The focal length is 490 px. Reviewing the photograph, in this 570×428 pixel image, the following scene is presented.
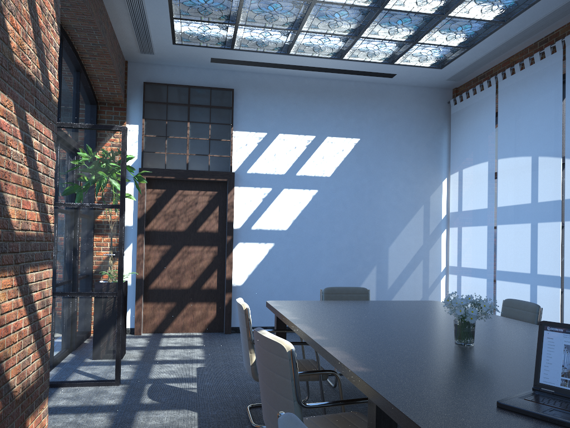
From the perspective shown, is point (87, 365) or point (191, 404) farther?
point (87, 365)

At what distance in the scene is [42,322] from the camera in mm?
3416

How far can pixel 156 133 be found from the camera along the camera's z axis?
7.29m

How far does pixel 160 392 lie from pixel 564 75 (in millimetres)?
6087

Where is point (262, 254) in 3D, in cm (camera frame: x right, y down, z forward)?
(-35, 33, 760)

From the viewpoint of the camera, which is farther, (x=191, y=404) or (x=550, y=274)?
(x=550, y=274)

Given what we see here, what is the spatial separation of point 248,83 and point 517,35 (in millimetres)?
3758

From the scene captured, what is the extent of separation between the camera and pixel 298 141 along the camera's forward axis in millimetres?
7730

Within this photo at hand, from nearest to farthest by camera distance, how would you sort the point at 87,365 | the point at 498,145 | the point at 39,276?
1. the point at 39,276
2. the point at 87,365
3. the point at 498,145

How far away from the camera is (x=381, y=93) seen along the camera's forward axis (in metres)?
8.00

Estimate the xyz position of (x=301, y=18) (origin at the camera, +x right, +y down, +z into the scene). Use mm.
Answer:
(199, -2522, 5792)

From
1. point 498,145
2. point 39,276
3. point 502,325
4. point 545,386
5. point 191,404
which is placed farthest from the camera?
point 498,145

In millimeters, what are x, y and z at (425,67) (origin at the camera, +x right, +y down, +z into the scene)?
(2067, -2447, 7254)

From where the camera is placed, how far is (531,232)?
6.11 metres

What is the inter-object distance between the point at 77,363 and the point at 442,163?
6.25 metres

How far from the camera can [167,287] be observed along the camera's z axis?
7.38 meters

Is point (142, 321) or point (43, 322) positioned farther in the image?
point (142, 321)

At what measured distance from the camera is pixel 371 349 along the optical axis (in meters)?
2.67

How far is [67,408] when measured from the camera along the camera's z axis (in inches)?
158

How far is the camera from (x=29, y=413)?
3.18 metres

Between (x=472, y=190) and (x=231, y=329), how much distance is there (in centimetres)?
420

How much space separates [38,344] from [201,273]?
4172mm

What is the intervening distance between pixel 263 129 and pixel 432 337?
5266 millimetres
